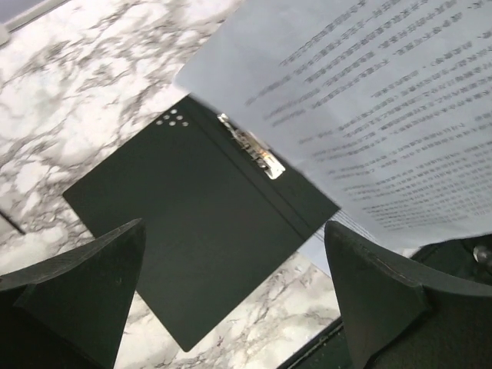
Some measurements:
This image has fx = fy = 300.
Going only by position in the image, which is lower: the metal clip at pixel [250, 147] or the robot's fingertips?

the robot's fingertips

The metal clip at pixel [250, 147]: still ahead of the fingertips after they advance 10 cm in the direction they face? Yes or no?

yes

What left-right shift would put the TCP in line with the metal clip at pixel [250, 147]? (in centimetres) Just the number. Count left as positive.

-1.0

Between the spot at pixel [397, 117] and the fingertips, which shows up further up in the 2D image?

the spot at pixel [397, 117]

